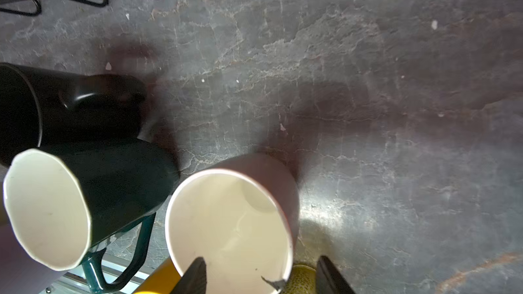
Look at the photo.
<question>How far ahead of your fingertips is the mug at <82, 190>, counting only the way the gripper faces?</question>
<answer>5.4 cm</answer>
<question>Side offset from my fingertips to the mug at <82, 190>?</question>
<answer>11.1 cm left</answer>
